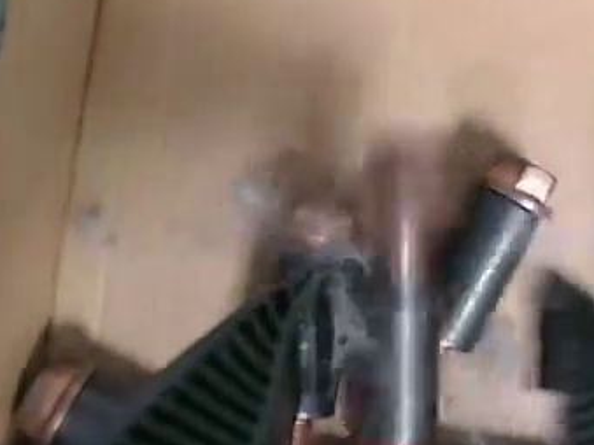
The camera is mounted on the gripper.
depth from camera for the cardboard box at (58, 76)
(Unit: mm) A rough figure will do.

181 mm

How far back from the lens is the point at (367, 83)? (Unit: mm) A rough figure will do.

195 mm

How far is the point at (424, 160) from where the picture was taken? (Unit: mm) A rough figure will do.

195 mm

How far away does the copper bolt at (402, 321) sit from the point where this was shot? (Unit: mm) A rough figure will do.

179 mm

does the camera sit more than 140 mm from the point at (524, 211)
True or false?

True

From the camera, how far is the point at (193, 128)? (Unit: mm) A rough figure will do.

197 mm

